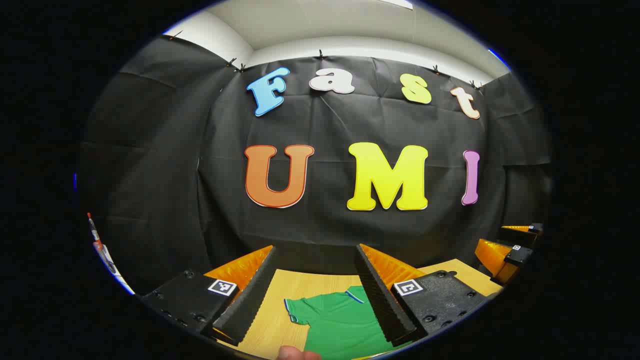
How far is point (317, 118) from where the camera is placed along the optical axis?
62.1cm

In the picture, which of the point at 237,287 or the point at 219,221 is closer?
the point at 237,287

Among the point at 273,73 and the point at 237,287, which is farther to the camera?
the point at 273,73

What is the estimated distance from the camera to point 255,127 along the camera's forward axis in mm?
636

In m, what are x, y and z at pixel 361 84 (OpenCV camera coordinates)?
(0.209, -0.548, 0.623)

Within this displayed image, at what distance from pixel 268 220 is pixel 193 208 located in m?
0.36

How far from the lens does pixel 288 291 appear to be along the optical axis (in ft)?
1.41

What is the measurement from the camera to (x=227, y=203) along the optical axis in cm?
59.2

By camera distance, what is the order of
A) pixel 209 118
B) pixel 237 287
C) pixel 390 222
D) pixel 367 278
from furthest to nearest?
1. pixel 209 118
2. pixel 390 222
3. pixel 367 278
4. pixel 237 287

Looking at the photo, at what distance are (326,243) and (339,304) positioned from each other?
0.27 m

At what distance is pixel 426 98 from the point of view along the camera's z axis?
0.58 meters

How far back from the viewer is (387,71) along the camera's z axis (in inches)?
24.40

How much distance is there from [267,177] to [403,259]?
680 mm

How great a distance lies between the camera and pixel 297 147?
0.61 meters

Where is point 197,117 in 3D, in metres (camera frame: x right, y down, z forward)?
(-0.592, -0.366, 0.545)

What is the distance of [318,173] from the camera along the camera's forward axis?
59.9 centimetres

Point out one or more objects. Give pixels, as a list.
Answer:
- green shirt (340, 325)
- person (297, 354)
- blue-and-white edged cuff (291, 310)

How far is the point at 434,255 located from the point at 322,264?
0.50 meters
